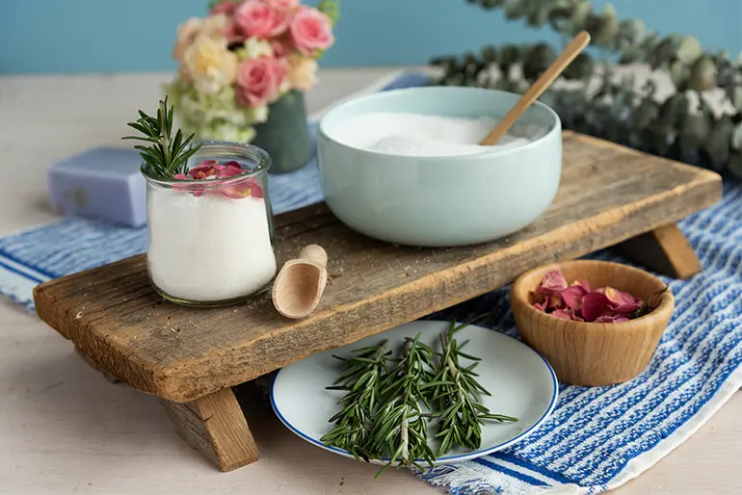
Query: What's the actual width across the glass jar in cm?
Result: 7.7 cm
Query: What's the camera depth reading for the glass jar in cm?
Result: 86.8 cm
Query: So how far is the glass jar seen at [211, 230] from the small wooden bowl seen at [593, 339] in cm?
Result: 24.6 cm
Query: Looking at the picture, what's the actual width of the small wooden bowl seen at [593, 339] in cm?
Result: 9.3 cm
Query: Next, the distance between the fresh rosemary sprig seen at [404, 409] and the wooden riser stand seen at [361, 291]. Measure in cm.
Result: 8.9 cm
